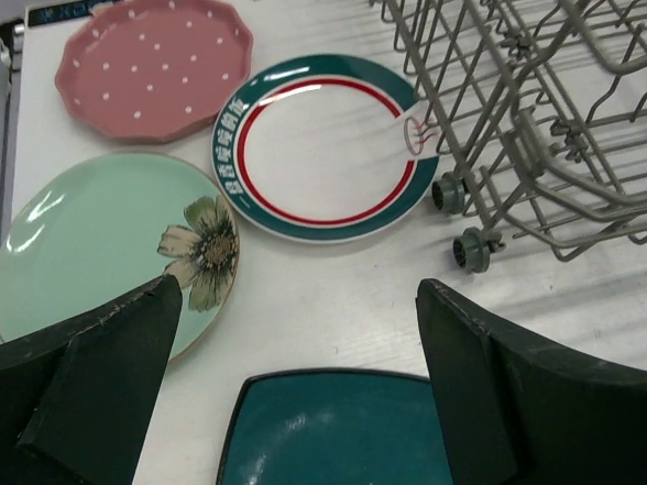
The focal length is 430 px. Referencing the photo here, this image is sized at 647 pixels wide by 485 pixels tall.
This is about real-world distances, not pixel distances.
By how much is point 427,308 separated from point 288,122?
30.7 cm

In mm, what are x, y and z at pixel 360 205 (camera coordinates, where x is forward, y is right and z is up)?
(368, 31, 32)

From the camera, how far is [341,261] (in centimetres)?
35.7

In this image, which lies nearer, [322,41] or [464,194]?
[464,194]

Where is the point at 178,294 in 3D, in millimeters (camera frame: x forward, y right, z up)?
(154, -52, -19)

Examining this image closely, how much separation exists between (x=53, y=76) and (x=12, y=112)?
0.057 meters

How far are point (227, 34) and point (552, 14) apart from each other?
0.332 m

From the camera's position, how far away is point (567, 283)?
1.140 ft

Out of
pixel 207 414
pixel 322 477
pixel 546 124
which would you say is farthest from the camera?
pixel 546 124

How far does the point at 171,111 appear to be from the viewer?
41.1 centimetres

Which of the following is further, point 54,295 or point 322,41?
point 322,41

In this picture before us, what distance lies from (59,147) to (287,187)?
22.9cm

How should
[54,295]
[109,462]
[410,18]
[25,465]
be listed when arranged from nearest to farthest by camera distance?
[25,465], [109,462], [54,295], [410,18]

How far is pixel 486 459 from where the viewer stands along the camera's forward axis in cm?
9.1

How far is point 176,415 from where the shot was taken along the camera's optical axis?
0.311 metres

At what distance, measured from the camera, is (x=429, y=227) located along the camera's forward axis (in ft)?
1.206

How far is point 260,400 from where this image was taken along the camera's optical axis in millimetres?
293

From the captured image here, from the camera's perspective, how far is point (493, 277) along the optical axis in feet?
1.147

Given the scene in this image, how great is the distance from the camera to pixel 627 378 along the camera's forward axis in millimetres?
62

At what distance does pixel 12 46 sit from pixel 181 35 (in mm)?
221

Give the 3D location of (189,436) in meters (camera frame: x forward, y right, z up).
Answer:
(0.305, -0.096, -0.138)

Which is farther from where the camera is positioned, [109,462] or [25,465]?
[109,462]

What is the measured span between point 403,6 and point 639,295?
0.346 meters
